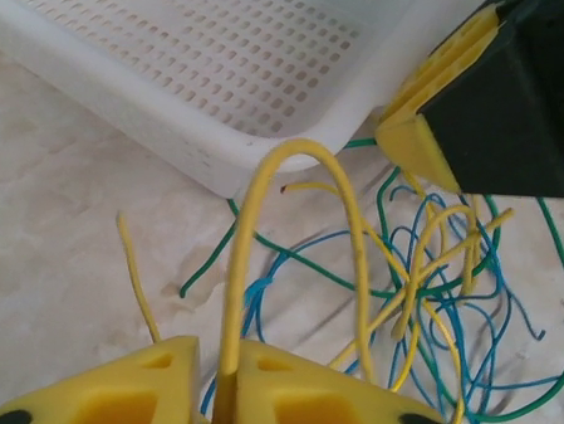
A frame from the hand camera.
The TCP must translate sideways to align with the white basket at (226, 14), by 0.3 inches right.
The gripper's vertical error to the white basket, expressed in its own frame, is 0.9 inches up.
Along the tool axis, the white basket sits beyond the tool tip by 12.5 inches.
